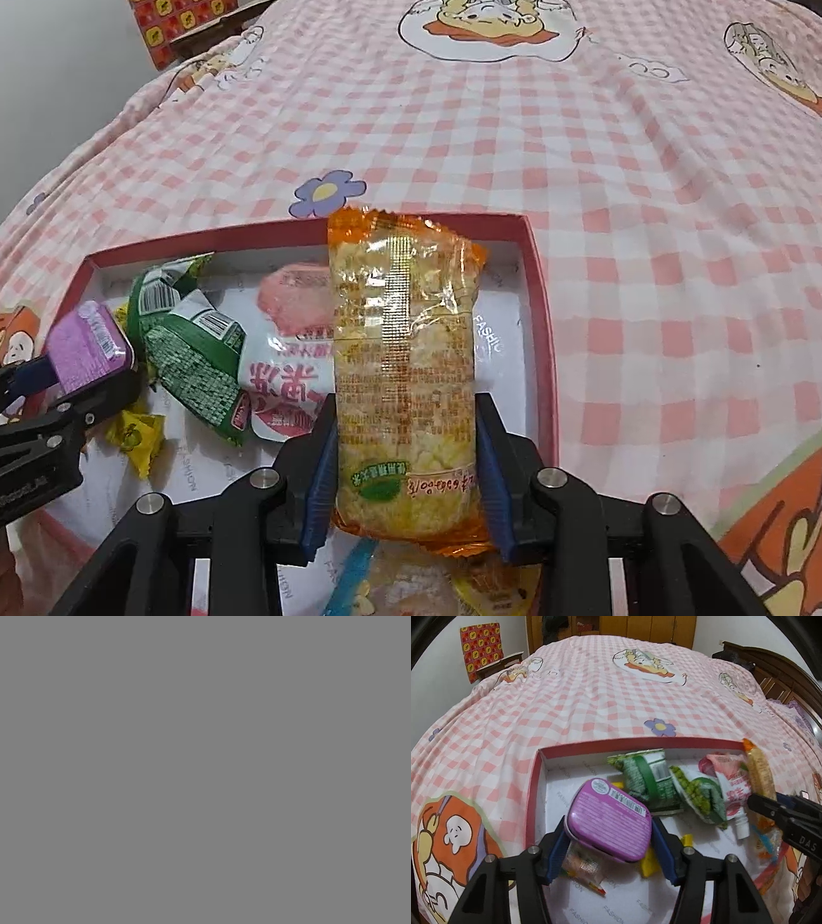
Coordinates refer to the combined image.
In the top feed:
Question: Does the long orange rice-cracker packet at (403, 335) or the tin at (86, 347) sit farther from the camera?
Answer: the tin

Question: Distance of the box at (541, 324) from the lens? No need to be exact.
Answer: The camera is 0.13 meters from the box at (541, 324).

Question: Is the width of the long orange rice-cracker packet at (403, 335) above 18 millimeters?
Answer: Yes

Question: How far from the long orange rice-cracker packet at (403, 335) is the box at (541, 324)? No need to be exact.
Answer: Roughly 0.06 meters in a straight line.

